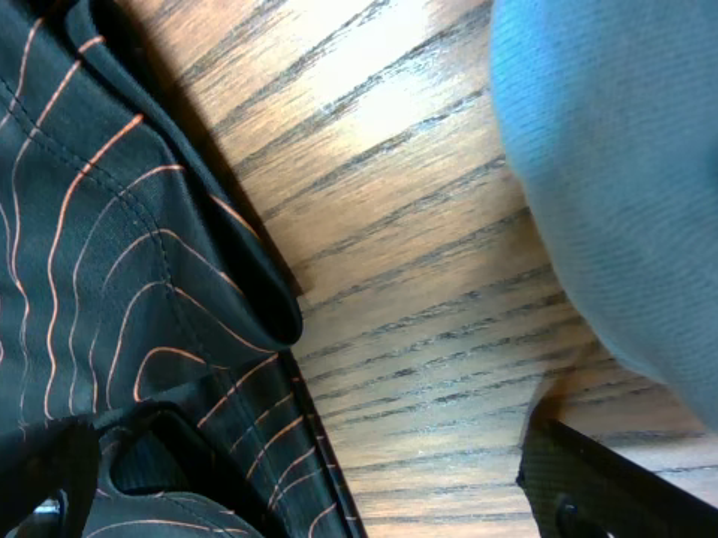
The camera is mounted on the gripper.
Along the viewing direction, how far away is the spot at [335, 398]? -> Approx. 10.9 cm.
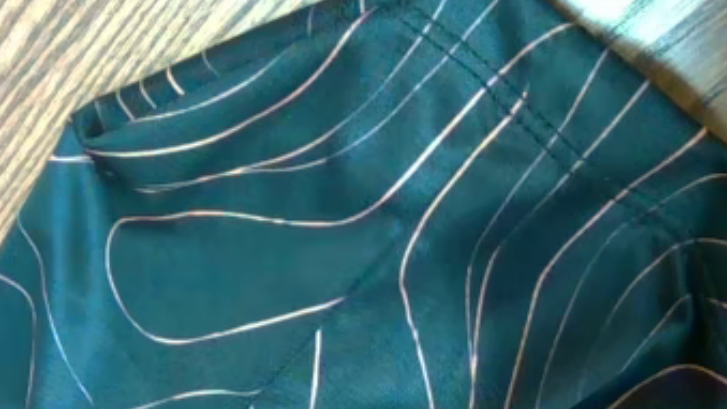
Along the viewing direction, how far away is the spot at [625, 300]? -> Approx. 12.9 cm.
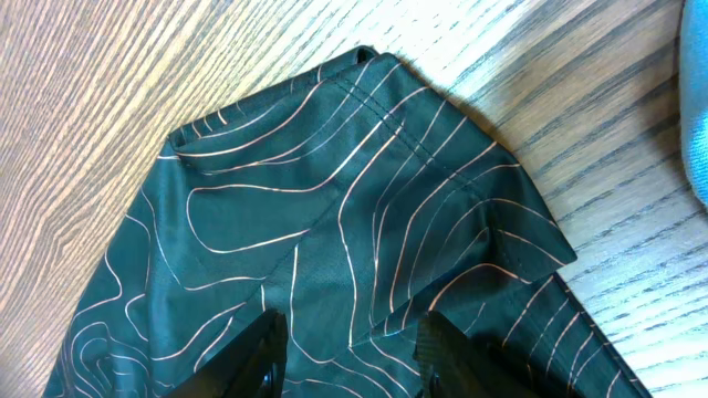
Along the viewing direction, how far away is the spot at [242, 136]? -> Approx. 15.6 cm.
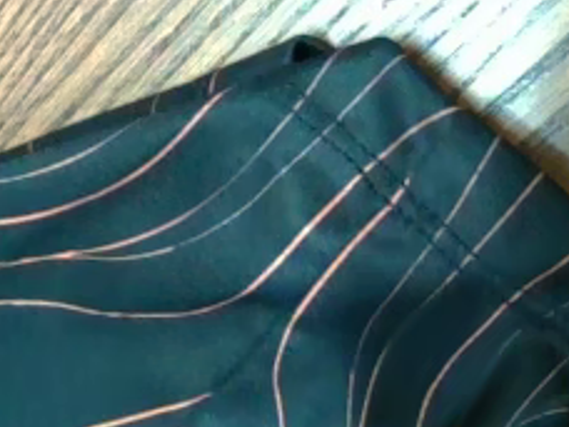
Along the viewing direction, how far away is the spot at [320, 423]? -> Approx. 15.1 cm.
